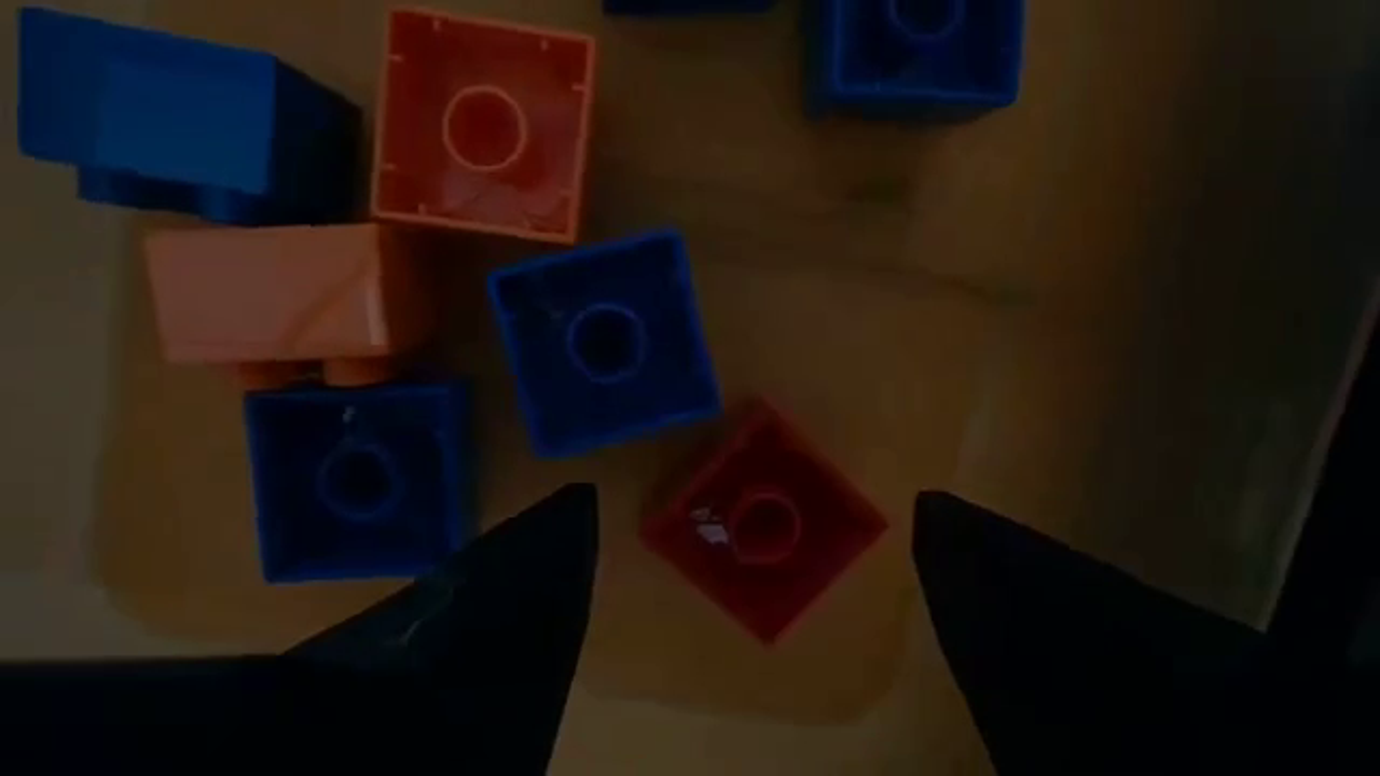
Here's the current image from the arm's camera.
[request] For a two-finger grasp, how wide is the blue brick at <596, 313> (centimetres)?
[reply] 3.0 centimetres
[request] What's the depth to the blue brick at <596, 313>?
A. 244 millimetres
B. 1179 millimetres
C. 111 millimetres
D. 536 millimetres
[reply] C. 111 millimetres
